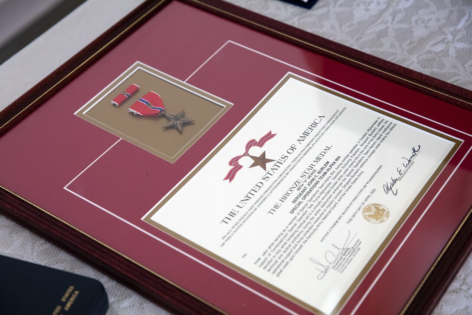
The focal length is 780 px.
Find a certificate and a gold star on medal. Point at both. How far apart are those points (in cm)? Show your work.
Certificate: at (306, 191), depth ≈ 68.9 cm
Gold star on medal: at (176, 121), depth ≈ 75.5 cm
Difference in the image plane ≈ 13.6 cm
Depth difference = 75.5 - 68.9 = 6.6 cm
Total distance = sqrt(difference in the image plane^2 + depth difference^2) = sqrt(13.6^2 + 6.6^2) = 15.1 cm
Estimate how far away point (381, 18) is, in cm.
85.7
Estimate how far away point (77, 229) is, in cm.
68.7
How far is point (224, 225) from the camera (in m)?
0.676
